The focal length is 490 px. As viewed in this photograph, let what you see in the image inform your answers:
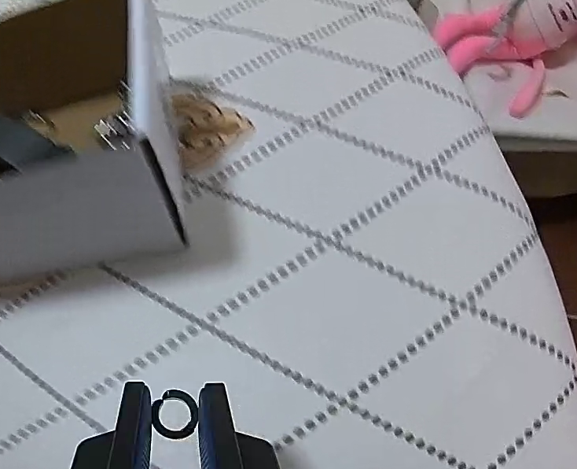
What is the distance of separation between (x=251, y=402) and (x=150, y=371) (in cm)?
4.2

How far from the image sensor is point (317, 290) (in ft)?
0.647

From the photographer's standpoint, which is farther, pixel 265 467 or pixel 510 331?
pixel 510 331

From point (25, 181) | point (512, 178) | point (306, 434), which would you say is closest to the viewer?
point (25, 181)

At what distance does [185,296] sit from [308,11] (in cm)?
20.9

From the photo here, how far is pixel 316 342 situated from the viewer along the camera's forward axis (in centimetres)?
18.6

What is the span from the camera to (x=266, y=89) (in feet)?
0.850

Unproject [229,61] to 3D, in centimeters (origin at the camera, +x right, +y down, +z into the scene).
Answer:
(-3.1, -10.2, 27.4)

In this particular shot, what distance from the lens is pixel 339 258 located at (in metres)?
0.205

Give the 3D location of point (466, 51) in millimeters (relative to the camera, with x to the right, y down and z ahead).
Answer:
(265, -257, 627)

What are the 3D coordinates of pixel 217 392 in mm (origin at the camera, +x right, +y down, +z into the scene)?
(-16, 36, 107)

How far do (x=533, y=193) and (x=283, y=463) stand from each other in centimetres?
64.7

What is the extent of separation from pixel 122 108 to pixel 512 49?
637mm

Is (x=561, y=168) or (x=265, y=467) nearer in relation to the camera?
(x=265, y=467)

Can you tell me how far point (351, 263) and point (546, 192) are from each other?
60.2 cm

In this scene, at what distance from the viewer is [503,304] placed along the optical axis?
0.190m

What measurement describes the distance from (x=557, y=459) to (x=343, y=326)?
0.350 ft

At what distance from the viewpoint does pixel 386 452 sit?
163mm

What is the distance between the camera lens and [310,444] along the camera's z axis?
166 mm

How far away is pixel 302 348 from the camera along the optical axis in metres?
0.185

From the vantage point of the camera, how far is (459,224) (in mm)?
212

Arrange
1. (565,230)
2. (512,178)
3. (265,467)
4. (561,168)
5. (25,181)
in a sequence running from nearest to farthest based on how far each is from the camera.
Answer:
1. (265,467)
2. (25,181)
3. (512,178)
4. (561,168)
5. (565,230)

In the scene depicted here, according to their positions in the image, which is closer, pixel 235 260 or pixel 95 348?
pixel 95 348
